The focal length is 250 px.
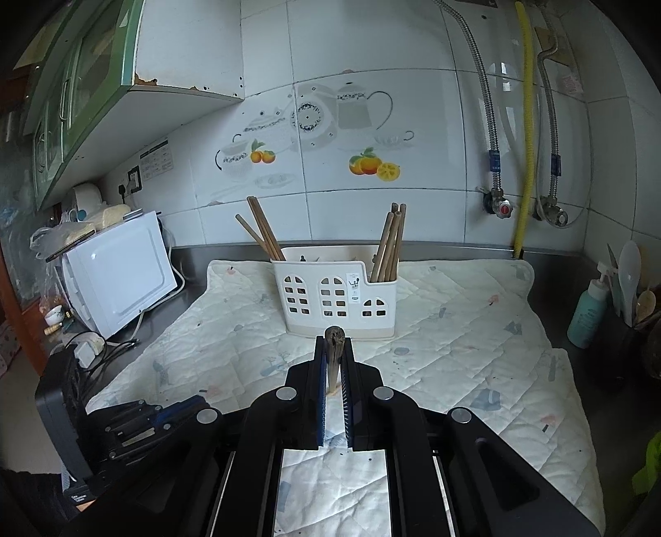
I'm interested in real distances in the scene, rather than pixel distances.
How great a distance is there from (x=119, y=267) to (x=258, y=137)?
0.469 metres

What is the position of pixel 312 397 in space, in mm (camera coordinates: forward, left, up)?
(79, 6, -39)

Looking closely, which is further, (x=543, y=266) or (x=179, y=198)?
(x=179, y=198)

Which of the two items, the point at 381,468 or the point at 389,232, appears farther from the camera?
the point at 389,232

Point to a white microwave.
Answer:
(120, 273)

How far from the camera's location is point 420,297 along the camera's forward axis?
1.649 feet

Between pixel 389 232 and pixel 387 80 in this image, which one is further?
pixel 387 80

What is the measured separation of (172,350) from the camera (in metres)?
0.416

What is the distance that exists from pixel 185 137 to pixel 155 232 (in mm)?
275

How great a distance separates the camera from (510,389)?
0.850 feet

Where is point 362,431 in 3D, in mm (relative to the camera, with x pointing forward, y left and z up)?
(67, -10, -45)

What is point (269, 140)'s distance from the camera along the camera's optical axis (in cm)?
48.6

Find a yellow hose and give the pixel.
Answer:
(527, 136)

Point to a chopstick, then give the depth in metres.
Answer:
(334,355), 0.116 metres

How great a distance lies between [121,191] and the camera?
685mm

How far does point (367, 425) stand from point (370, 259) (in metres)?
0.356

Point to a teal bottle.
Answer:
(589, 314)

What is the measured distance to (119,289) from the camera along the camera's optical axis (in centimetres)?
48.2

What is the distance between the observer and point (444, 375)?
0.318 metres

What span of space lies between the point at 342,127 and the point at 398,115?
0.367 ft

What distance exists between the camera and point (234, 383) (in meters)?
0.344
